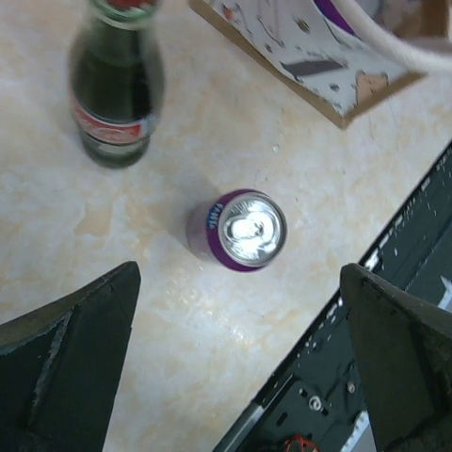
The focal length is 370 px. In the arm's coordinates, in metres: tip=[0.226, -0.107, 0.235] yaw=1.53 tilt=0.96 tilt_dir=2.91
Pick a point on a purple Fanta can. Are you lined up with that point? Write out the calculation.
Purple Fanta can: pixel (238, 231)
Where the gripper would land, going straight down: (185, 259)
Gap right in the image ≈ 0.027 m
Gap up in the image ≈ 0.023 m
Image right, in the arm's axes = (cos(yaw), sin(yaw)) = (cos(1.53), sin(1.53)) = (0.041, 0.999)
Image up, in the arm's axes = (-sin(yaw), cos(yaw)) = (-0.999, 0.041)
Move = gap right * image right + gap up * image up = 0.027 * (0.041, 0.999) + 0.023 * (-0.999, 0.041) = (-0.022, 0.028) m
Target = tip + move = (0.226, -0.107) + (-0.022, 0.028) = (0.204, -0.079) m
Length of the move = sqrt((-0.022)^2 + 0.028^2) = 0.036 m
Lined up (within 0.02 m)? 0.036 >= 0.02, so no
